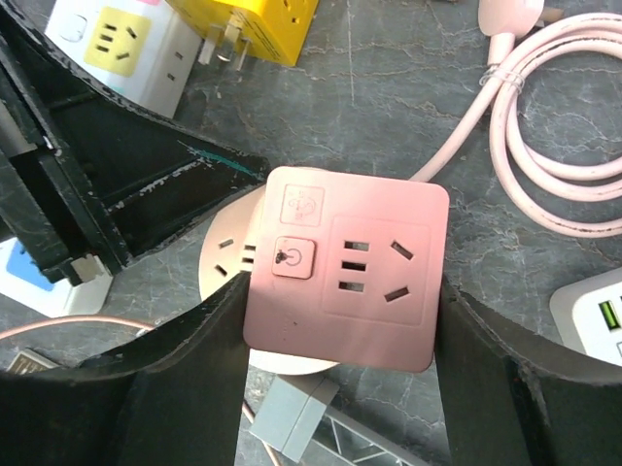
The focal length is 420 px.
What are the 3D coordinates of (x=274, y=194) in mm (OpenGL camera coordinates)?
(-11, 12, -136)

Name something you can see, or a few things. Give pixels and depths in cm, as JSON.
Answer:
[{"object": "round pale-pink socket disc", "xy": [224, 253], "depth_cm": 21.8}, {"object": "grey block", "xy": [293, 417], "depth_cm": 20.0}, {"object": "pink cube adapter", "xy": [351, 263], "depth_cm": 13.0}]

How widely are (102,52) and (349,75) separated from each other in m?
0.137

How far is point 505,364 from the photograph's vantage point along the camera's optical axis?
7.4cm

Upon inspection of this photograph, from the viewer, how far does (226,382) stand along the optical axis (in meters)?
0.112

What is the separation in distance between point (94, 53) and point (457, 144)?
0.669 ft

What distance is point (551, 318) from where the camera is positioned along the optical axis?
20.0 centimetres

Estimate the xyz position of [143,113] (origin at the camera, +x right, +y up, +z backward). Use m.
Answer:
(-0.062, 0.045, -0.163)

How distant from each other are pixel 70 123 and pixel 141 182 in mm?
31

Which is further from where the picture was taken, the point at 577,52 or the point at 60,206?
the point at 577,52

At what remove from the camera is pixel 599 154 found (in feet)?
0.650

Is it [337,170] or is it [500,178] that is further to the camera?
[337,170]

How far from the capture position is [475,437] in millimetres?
92

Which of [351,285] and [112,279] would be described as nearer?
[351,285]

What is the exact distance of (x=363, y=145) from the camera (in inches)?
9.08

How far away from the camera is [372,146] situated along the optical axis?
22.9cm

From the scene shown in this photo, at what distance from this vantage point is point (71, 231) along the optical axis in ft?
0.500

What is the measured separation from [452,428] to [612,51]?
7.81 inches
